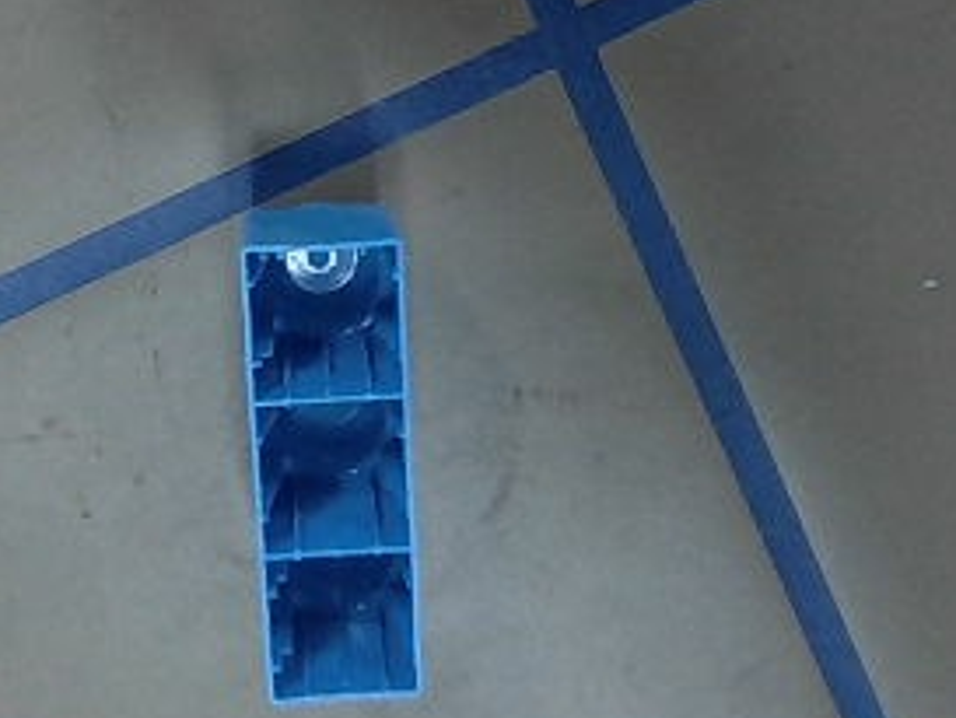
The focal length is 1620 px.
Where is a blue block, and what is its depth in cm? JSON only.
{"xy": [327, 271], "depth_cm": 34.6}
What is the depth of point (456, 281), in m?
0.37
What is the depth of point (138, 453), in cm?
37.4
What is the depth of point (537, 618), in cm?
38.8
